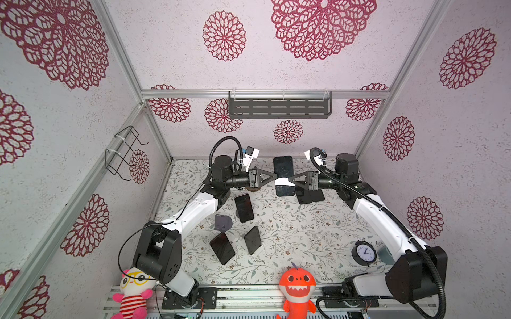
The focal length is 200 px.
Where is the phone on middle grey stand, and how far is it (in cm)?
(244, 206), 90.5 cm
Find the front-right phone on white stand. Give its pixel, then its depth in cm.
(252, 239), 93.2 cm
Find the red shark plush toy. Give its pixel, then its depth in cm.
(297, 285), 70.5 cm
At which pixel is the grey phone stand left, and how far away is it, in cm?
(223, 223), 90.6 cm
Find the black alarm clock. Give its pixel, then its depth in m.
(363, 253), 0.838 m
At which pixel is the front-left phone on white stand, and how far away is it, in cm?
(225, 251), 98.1 cm
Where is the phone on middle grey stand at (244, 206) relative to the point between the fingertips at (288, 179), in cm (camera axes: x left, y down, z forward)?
17.1, 12.9, 18.6
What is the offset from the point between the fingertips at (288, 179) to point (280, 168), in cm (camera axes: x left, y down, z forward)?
2.8, -3.8, 0.5
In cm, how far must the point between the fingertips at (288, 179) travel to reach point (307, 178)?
6.8
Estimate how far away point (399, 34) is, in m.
0.78
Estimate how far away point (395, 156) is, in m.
0.96
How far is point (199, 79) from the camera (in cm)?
90.7
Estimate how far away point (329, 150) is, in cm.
126.0
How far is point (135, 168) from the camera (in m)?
0.94
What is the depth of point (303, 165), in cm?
120.8
